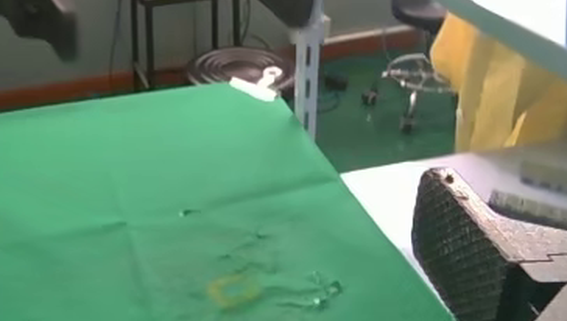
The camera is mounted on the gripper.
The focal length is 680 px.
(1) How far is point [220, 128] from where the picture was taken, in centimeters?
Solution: 89.7 cm.
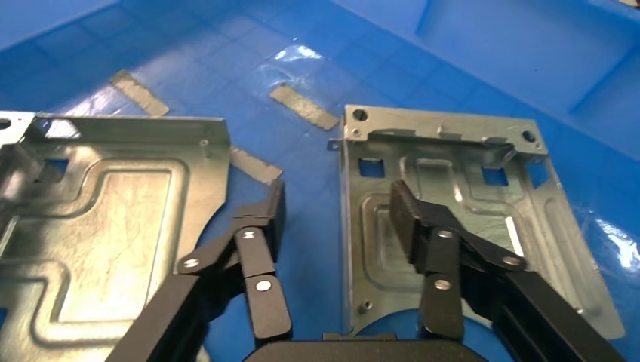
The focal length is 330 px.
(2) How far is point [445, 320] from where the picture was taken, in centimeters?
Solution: 8.0 cm.
